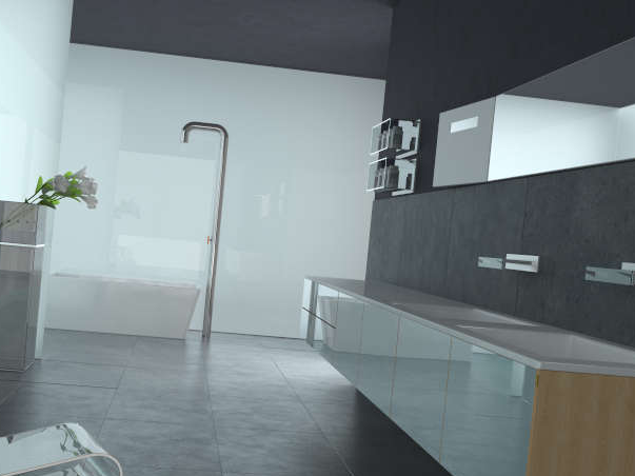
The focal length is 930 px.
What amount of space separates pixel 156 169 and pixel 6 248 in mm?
4881

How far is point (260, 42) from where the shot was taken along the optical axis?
11636 mm

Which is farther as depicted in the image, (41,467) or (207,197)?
(207,197)

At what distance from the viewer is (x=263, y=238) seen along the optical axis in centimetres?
1311

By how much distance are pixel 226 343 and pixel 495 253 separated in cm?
668

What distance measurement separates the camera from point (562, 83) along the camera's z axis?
4802 mm

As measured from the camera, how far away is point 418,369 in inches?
170

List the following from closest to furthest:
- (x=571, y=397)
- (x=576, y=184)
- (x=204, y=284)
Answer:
(x=571, y=397)
(x=576, y=184)
(x=204, y=284)

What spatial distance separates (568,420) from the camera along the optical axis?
2.95 metres

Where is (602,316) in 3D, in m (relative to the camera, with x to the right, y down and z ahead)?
(1.26, 0.35, 4.13)

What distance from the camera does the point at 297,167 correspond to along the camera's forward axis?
13163 millimetres

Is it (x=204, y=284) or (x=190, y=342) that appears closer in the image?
(x=190, y=342)

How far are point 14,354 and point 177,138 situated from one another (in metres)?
5.39

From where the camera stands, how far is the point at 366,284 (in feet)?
24.8

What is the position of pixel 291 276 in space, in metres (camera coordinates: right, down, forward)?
(-0.37, 0.54, 13.17)

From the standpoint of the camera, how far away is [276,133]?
1312 cm

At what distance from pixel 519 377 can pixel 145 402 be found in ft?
15.6

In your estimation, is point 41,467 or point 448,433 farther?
point 41,467

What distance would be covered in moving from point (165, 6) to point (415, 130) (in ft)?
12.5

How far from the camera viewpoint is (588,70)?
4.51m

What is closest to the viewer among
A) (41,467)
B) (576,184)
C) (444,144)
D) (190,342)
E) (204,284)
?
(41,467)

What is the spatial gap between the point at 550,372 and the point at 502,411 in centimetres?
32

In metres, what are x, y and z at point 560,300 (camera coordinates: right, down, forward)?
(1.19, 0.31, 4.60)
